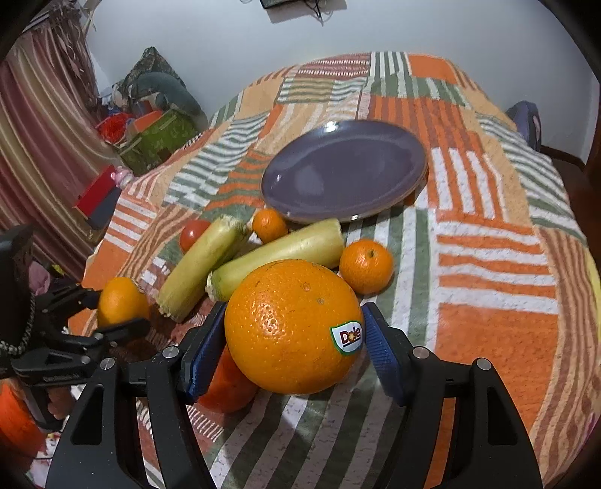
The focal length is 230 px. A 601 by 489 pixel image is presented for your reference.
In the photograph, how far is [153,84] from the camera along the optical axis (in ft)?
3.419

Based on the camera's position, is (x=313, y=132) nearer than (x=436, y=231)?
No

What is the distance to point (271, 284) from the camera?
0.098 m

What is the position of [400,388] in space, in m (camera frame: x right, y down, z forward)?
(0.035, 0.046, 0.061)

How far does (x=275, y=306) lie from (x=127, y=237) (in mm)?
382

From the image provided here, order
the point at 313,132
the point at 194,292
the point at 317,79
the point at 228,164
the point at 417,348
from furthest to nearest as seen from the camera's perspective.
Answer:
the point at 317,79 > the point at 228,164 > the point at 313,132 > the point at 194,292 > the point at 417,348

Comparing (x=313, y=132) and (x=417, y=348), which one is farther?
(x=313, y=132)

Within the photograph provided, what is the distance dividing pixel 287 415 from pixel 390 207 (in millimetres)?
182

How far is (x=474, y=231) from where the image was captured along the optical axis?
0.154m

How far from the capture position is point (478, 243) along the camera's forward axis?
14.7cm

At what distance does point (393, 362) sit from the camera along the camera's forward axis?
70 mm

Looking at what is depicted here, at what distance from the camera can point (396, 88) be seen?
336 mm

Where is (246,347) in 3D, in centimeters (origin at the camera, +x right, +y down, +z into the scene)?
(-1.9, 4.0, 8.8)

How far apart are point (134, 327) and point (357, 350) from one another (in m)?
0.164

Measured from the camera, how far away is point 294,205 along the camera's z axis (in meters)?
0.231

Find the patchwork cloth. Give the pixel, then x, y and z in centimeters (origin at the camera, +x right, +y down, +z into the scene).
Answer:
[488, 245], at (16.1, -0.4, 14.3)

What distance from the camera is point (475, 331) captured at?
0.105m

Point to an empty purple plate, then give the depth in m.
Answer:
(343,169), 0.255 m

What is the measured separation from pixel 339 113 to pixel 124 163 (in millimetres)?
1690

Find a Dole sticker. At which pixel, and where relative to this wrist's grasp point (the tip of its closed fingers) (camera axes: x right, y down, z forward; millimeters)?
(347, 337), offset (21, 0, -39)
